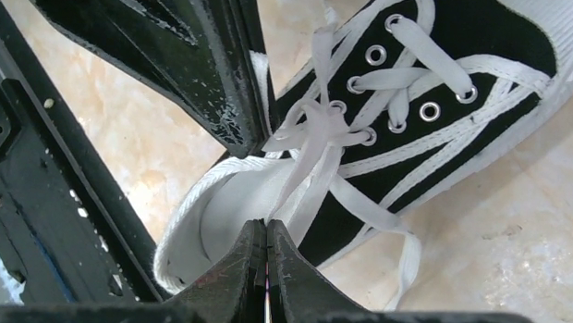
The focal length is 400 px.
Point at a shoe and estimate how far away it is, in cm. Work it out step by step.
Location: (430, 83)
Edges: (312, 50), (463, 178)
Span in pixels = sqrt((463 - 312)^2 + (178 - 50)^2) = 198 px
Real span: about 8.8 cm
Depth = focal length * real span / span in pixels = 400 * 8.8 / 198 = 17.8 cm
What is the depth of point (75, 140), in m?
0.33
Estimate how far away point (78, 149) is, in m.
0.33
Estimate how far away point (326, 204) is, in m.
0.18
